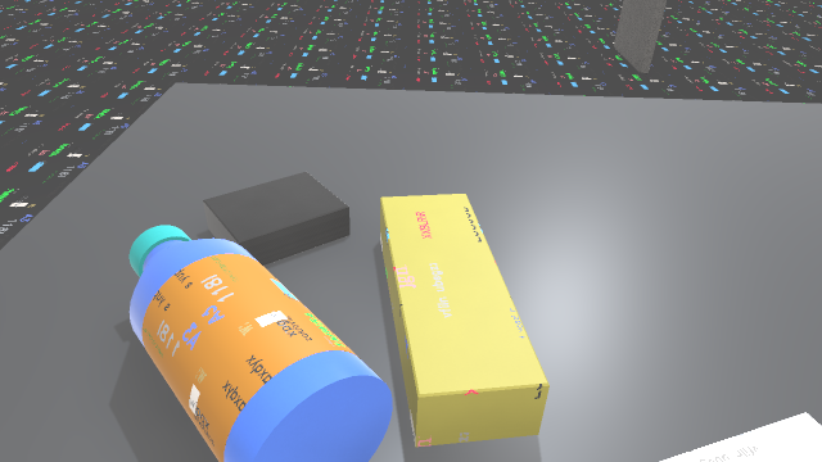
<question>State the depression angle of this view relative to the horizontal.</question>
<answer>33°</answer>
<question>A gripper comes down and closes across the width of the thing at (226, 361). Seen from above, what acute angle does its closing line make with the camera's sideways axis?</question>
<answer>42°</answer>
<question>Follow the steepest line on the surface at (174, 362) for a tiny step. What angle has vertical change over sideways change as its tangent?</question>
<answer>67°</answer>
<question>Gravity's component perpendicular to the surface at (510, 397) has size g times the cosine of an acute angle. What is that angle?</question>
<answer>90°</answer>
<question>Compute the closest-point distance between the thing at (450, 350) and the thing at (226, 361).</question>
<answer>10 mm</answer>
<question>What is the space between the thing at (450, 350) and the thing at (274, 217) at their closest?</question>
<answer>19 mm</answer>
